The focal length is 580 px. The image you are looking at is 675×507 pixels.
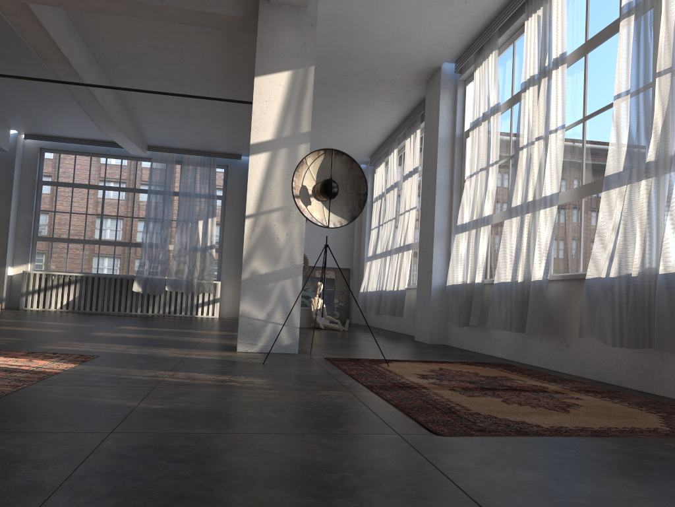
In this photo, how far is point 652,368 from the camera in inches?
160

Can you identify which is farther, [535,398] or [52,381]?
[535,398]

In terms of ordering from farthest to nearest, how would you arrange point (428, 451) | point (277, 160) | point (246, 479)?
point (277, 160) > point (428, 451) > point (246, 479)

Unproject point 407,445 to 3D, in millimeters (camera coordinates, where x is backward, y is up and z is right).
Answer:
(-2198, -673, 169)

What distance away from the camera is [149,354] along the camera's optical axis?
16.1ft

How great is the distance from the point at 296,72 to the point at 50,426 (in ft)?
14.7

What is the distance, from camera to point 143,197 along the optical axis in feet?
45.8

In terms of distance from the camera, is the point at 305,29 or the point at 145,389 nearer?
the point at 145,389

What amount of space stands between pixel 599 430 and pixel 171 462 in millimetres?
1862

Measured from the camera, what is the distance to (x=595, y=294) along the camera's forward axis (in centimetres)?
440

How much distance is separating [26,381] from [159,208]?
1134 centimetres

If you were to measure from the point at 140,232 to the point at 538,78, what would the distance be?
10.7 m

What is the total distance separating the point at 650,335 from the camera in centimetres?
389

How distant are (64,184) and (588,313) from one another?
506 inches

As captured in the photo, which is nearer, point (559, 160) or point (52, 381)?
point (52, 381)

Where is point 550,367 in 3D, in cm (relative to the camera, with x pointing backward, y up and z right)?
(-540, -93, 174)

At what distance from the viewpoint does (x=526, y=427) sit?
2622mm

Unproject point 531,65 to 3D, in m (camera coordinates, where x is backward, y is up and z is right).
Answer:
(-6.06, 2.09, 1.76)

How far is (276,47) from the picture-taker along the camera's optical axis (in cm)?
582

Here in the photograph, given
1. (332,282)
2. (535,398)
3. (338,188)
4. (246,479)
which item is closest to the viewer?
(246,479)

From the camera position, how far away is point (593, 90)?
5.19 meters

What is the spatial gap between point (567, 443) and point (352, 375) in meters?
2.01

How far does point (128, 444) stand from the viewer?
2005mm
